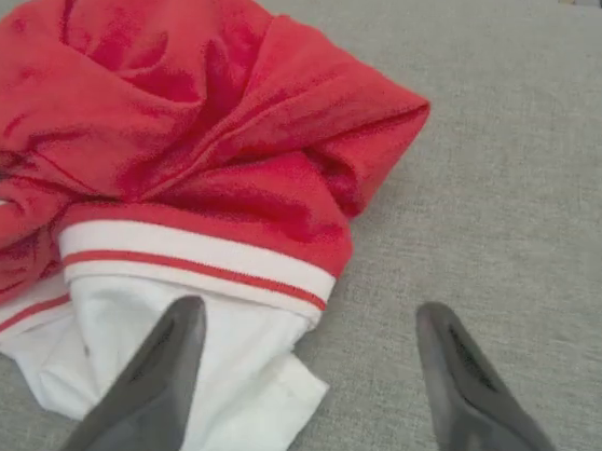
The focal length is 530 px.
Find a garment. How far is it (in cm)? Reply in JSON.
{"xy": [183, 118], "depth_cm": 15.2}
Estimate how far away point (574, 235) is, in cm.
20.0
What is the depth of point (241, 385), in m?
0.150
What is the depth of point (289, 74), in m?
0.162
